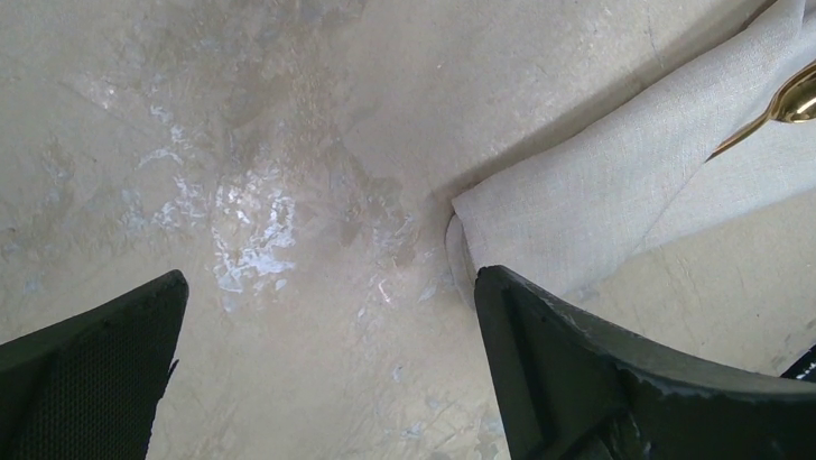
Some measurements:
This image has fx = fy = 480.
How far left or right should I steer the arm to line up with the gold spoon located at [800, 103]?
26.7 centimeters right.
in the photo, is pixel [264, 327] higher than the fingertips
Nope.
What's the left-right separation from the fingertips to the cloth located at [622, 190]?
15.2 centimeters right.
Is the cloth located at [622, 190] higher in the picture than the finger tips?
Yep.
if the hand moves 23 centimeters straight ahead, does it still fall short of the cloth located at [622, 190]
Nope.
